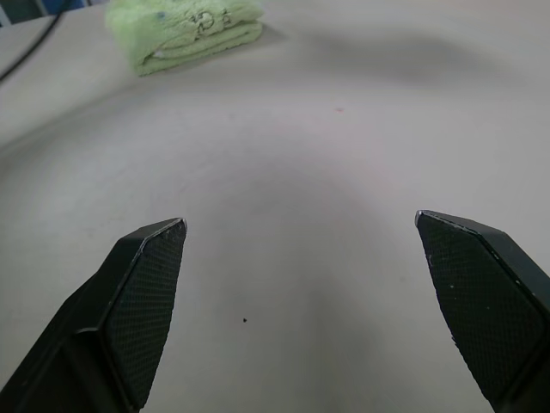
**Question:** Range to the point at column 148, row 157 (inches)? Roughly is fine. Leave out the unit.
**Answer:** 10

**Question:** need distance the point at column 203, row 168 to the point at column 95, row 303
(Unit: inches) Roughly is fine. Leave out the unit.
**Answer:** 8

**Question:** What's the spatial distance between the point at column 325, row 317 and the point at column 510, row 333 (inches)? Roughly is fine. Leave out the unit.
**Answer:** 4

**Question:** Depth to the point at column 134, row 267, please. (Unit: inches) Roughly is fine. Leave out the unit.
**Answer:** 3

